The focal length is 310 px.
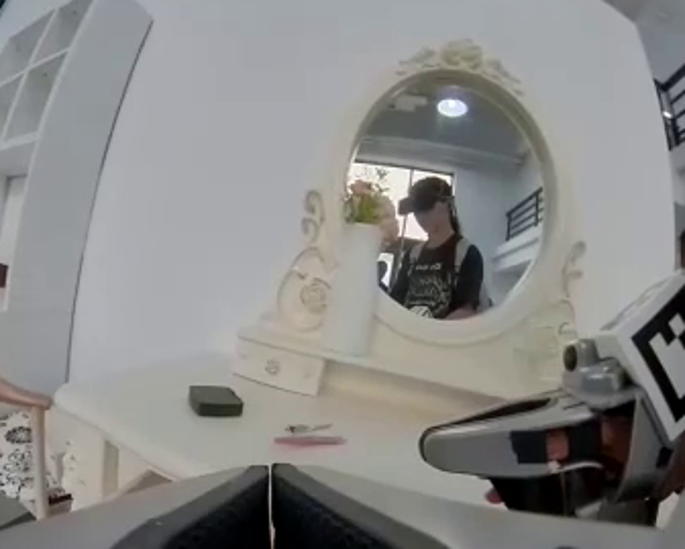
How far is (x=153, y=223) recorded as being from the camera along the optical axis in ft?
2.54

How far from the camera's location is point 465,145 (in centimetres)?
72.2

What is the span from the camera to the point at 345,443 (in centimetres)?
36.9

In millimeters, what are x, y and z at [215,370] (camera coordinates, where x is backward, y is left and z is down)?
(-539, 244, 185)

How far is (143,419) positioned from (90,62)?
111.6cm

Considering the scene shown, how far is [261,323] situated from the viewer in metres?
0.67

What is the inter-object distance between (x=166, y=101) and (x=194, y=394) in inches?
37.10

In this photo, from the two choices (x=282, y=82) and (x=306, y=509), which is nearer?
(x=306, y=509)

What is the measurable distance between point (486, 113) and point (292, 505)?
0.88m

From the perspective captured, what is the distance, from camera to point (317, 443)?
0.35 m

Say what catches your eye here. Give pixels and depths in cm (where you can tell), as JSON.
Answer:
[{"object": "black box", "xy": [215, 403], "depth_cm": 34.5}, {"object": "oval mirror", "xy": [447, 207]}]

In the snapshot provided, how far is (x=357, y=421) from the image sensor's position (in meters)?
0.46

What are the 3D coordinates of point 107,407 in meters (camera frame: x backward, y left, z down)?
(-0.274, 0.277, 0.155)

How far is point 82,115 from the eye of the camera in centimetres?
71.6

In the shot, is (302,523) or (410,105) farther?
(410,105)

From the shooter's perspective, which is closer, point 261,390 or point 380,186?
point 261,390

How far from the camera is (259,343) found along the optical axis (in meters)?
0.55

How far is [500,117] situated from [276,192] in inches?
22.73
